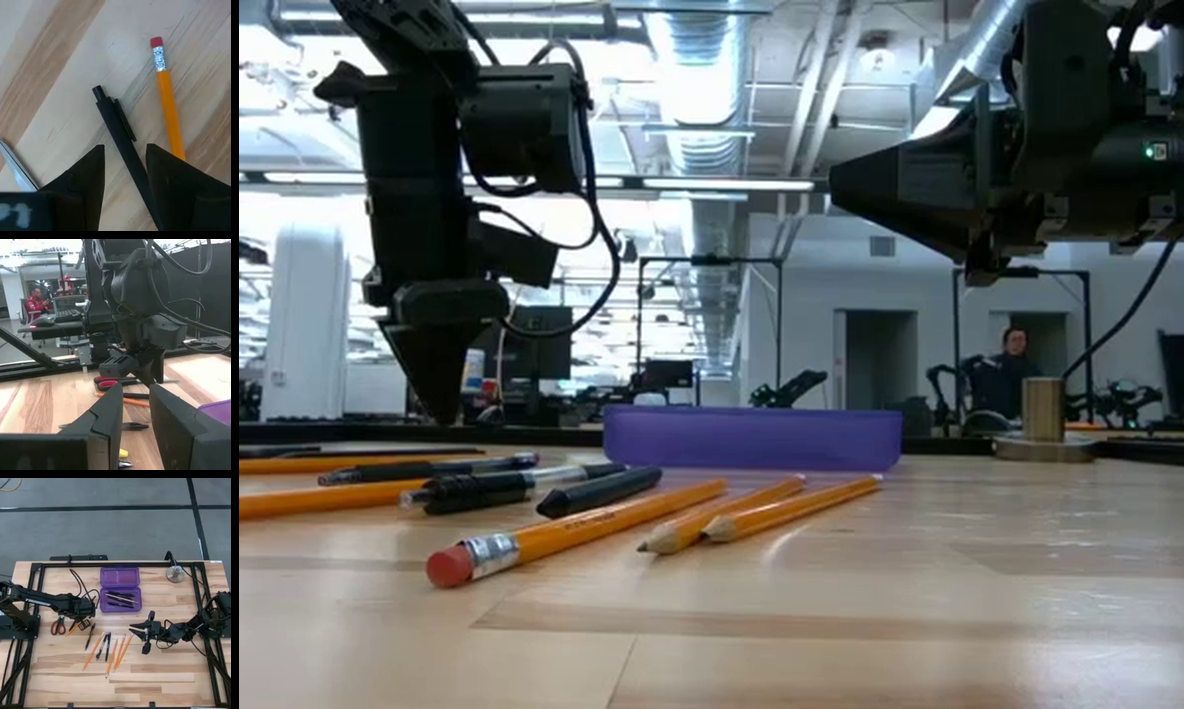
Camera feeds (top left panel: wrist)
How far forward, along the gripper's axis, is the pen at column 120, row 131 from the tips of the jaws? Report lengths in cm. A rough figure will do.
2
